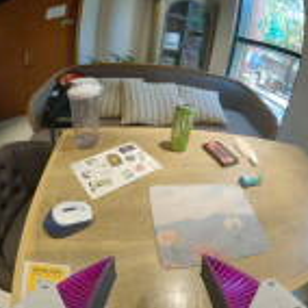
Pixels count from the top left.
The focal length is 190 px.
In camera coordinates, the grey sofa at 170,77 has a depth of 1522 millimetres.
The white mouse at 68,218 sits 328 millimetres from the camera.
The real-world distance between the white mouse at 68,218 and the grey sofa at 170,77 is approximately 1459 millimetres.
